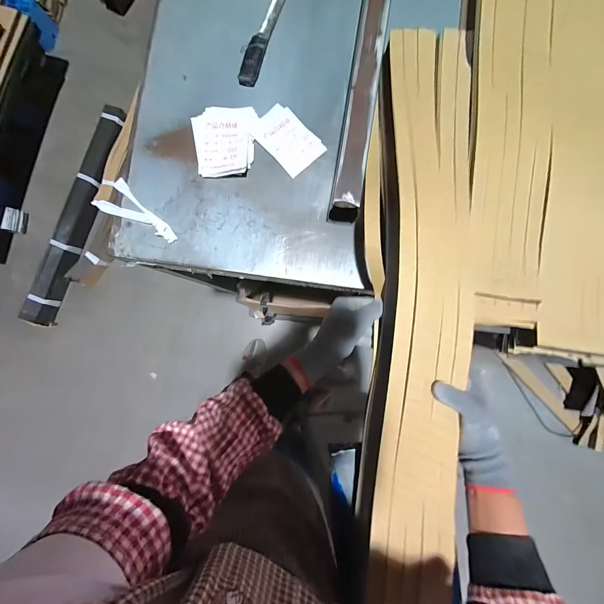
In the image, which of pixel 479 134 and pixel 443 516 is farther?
pixel 479 134

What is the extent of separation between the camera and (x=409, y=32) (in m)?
0.441

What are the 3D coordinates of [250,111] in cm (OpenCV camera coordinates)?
(-8.9, -32.9, 50.1)

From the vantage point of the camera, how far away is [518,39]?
0.435 meters

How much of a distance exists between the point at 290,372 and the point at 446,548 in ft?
0.910

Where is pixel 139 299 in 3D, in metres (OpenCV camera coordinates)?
(-0.752, -0.014, 1.357)

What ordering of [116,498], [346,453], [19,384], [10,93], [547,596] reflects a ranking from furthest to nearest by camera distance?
1. [19,384]
2. [10,93]
3. [346,453]
4. [547,596]
5. [116,498]

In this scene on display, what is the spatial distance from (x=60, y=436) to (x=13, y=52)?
173.2cm

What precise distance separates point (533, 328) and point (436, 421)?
0.182 m

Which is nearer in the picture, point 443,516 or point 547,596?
point 547,596

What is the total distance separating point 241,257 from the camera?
0.488 meters

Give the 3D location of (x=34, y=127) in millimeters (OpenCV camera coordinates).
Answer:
(-1254, -820, 1340)

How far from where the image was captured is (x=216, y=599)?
0.195 metres

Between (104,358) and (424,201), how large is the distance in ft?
5.775

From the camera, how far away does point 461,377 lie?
0.379 m

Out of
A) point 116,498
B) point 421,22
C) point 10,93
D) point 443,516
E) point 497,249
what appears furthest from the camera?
point 10,93

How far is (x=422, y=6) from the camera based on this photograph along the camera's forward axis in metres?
0.536

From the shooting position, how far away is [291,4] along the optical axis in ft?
1.688

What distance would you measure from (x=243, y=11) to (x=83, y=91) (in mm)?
1616

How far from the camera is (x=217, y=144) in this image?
19.41 inches

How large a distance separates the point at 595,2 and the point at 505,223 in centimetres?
36.6

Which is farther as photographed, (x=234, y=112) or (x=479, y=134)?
(x=234, y=112)

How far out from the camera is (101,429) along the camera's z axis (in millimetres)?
1616
